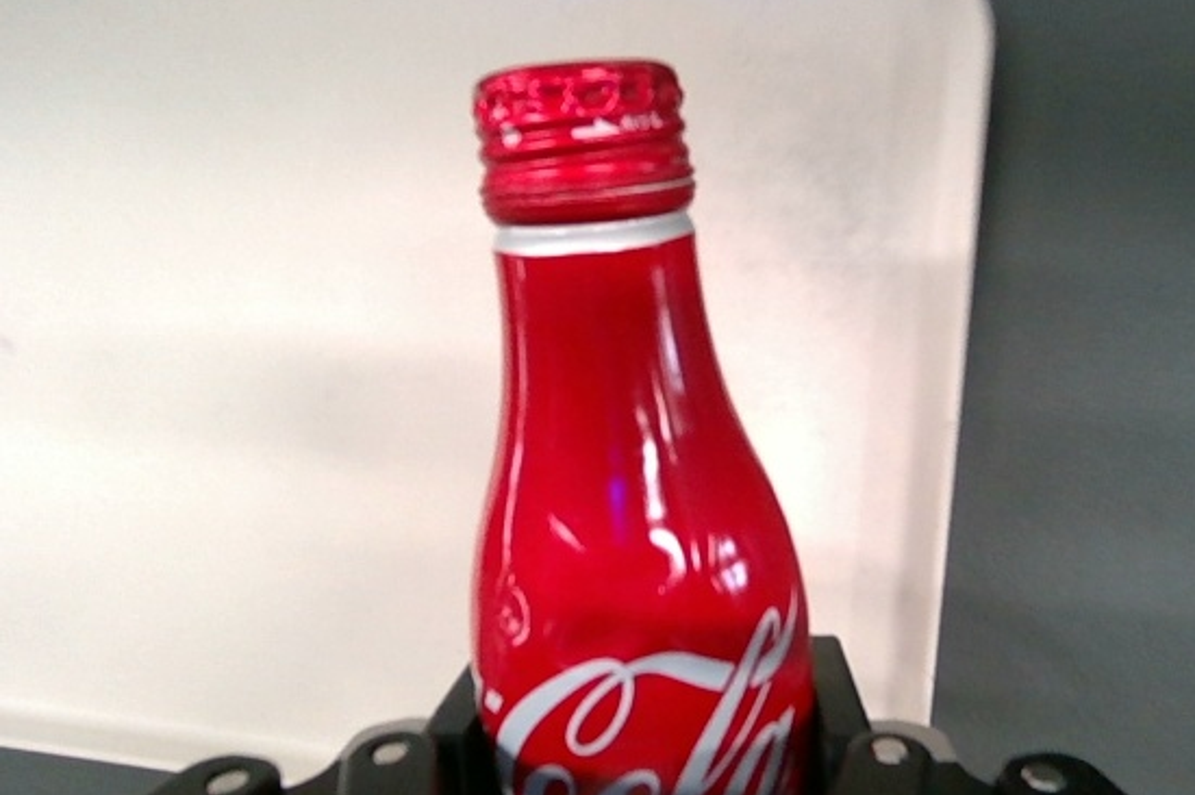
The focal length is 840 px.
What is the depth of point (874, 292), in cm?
23.8
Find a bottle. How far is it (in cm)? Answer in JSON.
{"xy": [644, 646], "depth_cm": 10.5}
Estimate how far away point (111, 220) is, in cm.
26.9
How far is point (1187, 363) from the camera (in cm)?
22.8
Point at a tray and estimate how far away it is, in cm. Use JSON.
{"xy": [248, 305], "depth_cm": 26.4}
